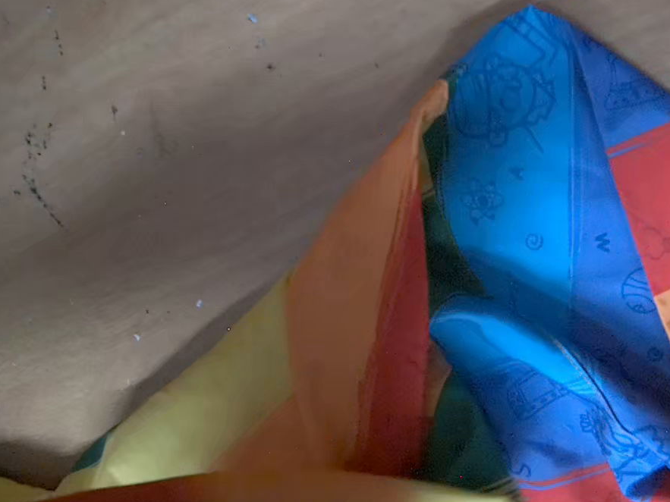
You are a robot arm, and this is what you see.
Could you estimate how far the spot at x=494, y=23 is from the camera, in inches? Somewhere near 8.0 in.
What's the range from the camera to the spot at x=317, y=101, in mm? Maybe 248 mm.
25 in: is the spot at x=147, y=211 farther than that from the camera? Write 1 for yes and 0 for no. 0
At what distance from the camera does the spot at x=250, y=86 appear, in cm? 26.5 cm.
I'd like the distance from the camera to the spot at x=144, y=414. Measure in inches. The camera is 11.3 in from the spot at x=144, y=414.
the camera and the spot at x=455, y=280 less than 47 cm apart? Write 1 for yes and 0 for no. 1
